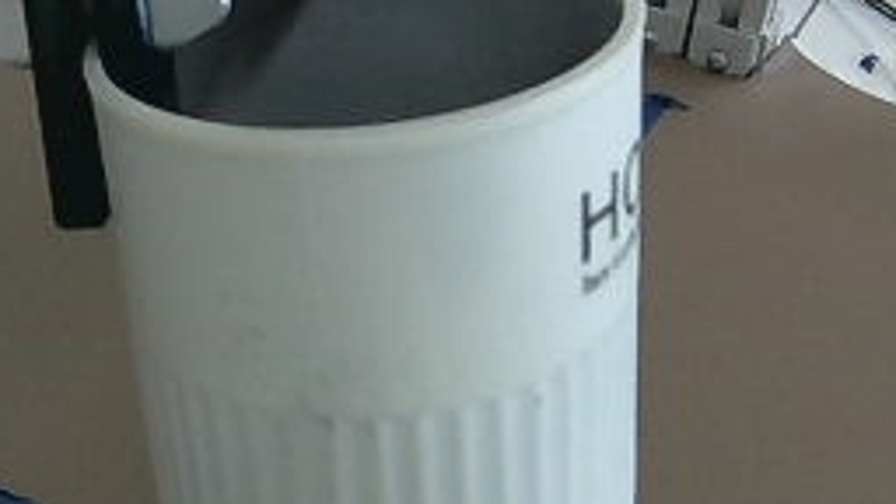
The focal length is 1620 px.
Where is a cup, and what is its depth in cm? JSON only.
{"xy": [372, 197], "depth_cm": 22.8}
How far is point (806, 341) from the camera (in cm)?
56.9
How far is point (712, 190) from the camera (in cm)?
64.7
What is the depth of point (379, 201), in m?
0.228
